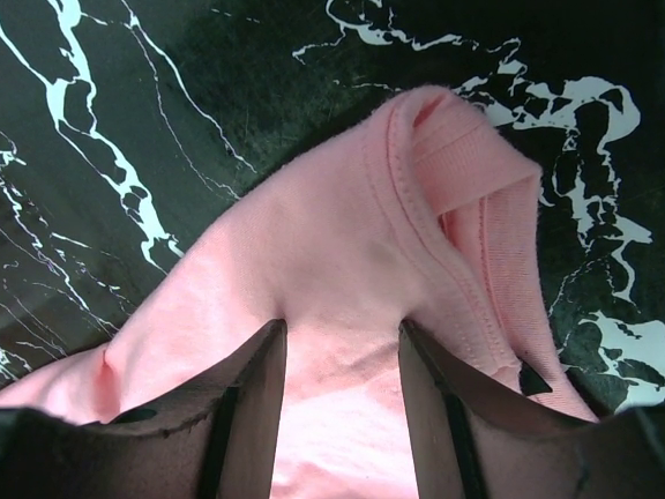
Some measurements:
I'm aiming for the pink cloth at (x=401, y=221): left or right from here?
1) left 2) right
2
